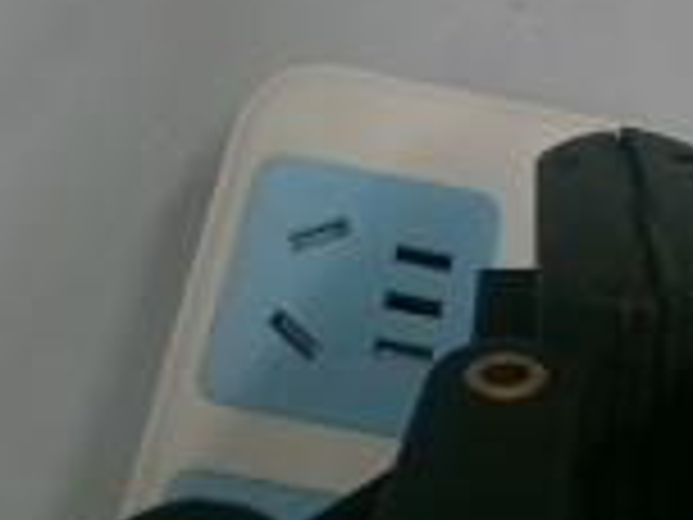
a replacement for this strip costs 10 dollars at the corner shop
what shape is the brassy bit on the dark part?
a round ring
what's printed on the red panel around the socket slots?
the panel is blue, not red, and looks blank
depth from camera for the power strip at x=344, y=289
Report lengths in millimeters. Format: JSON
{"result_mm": 135}
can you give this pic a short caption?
a power strip seen past a dark gripper
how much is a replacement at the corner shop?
10 dollars
